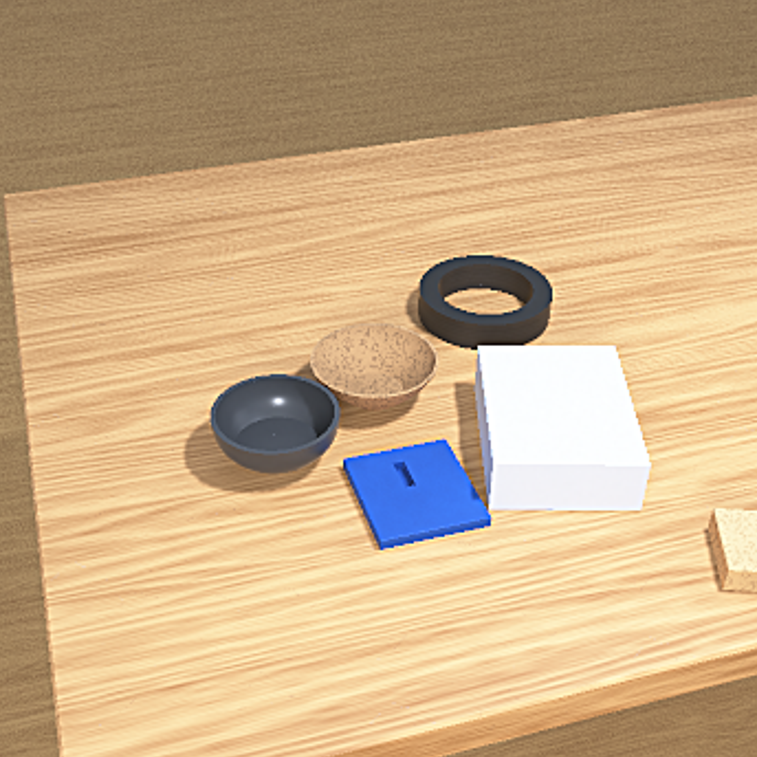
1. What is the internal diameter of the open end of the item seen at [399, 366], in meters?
0.088
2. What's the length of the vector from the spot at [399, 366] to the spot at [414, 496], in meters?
0.141
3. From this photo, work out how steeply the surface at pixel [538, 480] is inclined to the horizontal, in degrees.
90
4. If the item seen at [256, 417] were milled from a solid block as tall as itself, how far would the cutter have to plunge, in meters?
0.027
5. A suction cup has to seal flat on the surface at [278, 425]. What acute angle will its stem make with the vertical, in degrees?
3
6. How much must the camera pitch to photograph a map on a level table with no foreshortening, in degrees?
54
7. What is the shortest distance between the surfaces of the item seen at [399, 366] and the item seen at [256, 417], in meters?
0.005
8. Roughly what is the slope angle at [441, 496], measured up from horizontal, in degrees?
0
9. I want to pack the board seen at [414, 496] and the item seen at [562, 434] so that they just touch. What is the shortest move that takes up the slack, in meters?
0.004
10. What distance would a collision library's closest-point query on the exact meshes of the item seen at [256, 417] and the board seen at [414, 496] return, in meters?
0.012
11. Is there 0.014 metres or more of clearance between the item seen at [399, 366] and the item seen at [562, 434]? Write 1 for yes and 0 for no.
1
